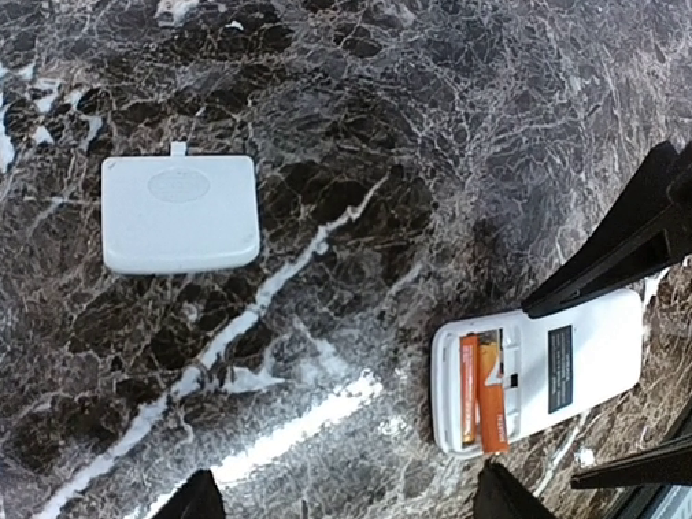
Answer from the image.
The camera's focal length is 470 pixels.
Estimate how far from the lens the white battery cover at <181, 214> is.
Around 0.136 m.
Estimate how far from the lens the remote control at <557, 371> is.
Around 0.185 m.
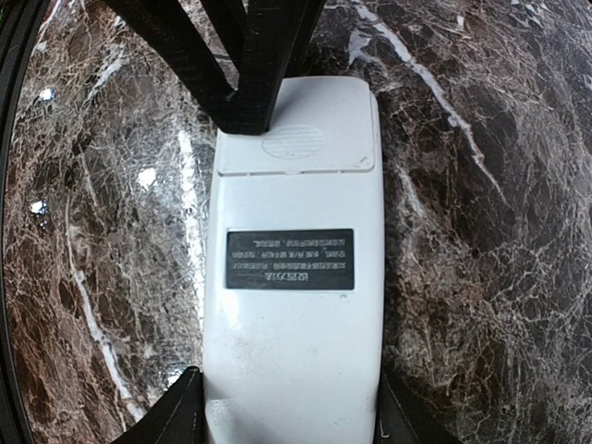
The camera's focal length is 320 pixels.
Estimate how far from the lens the battery cover at <296, 148> is.
Around 0.094 m.
Estimate how far from the lens the point at <452, 206> is.
Around 0.102 m.
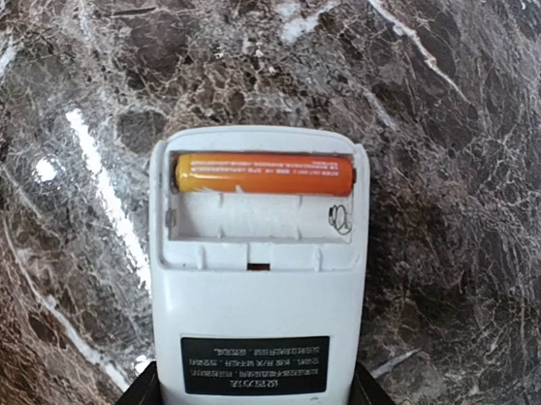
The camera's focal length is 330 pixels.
Estimate how far from the lens the point at <295, 137> is.
Around 0.081 m.
Estimate how far from the lens the remote at <256, 308> is.
Around 0.076 m.
